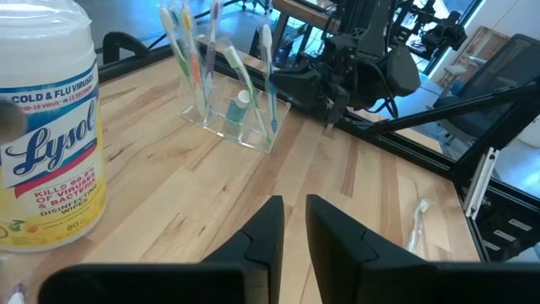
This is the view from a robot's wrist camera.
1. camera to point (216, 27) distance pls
424 millimeters.
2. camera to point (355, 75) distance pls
435 millimeters.
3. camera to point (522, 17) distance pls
3081 millimeters.
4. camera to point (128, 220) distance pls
314 millimeters.
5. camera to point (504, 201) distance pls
603 millimeters.
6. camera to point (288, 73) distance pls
448 millimeters.
